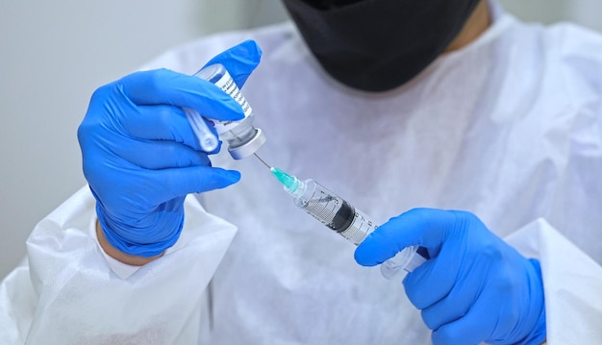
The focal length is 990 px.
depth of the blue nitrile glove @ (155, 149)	519 mm.
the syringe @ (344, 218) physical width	16 mm.
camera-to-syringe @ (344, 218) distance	556 mm.
